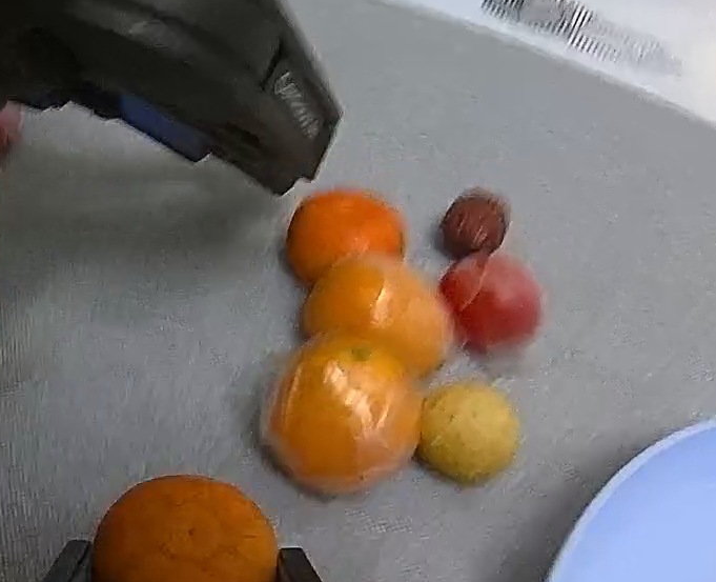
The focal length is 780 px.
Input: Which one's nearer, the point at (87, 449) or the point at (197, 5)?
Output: point at (197, 5)
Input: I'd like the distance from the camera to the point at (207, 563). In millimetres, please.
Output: 120
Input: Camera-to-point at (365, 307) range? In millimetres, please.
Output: 210
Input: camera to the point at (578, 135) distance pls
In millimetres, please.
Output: 351
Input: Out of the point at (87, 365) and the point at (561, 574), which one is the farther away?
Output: point at (87, 365)
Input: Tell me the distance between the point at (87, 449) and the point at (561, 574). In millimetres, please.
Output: 120
